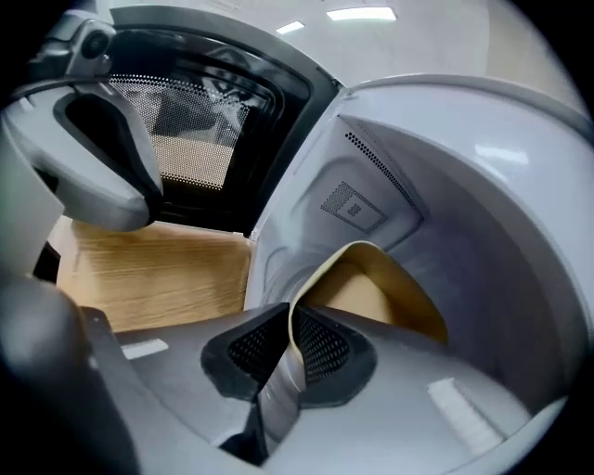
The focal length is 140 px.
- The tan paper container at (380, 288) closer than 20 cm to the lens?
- Yes.
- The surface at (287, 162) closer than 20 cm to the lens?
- Yes.
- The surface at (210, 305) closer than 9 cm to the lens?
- No.
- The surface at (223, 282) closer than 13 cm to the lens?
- No.
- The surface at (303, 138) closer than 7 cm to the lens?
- No.
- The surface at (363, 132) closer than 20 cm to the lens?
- Yes.
